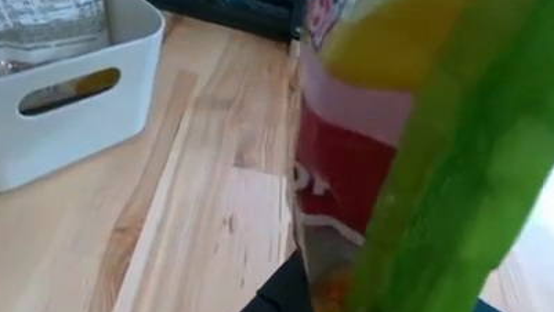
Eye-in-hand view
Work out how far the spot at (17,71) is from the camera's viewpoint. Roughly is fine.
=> 28 cm
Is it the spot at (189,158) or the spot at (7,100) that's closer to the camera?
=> the spot at (7,100)
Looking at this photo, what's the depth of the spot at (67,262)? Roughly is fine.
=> 25 cm
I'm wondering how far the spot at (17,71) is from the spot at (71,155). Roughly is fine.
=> 6 cm
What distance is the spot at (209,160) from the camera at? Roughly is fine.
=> 32 cm
